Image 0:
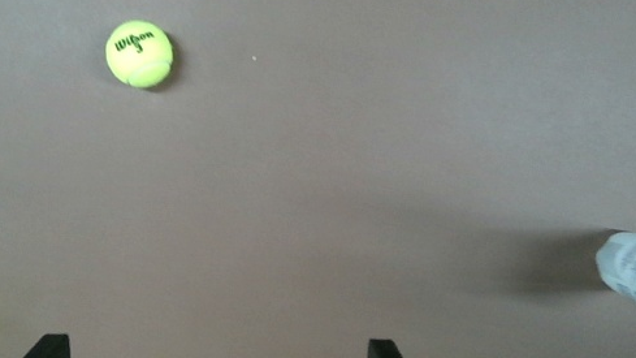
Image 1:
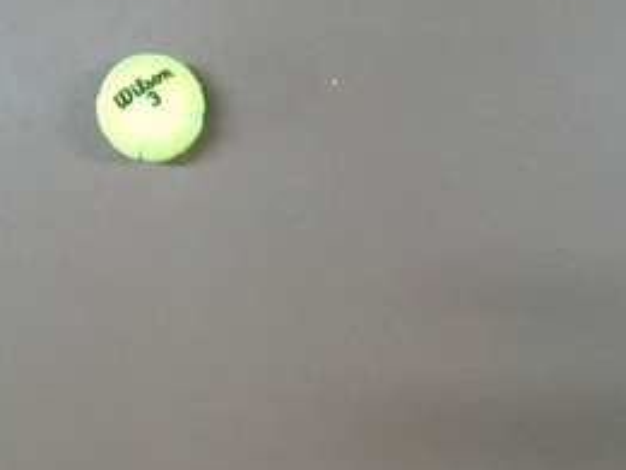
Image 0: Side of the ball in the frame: left.
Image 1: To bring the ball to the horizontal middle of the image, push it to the right.
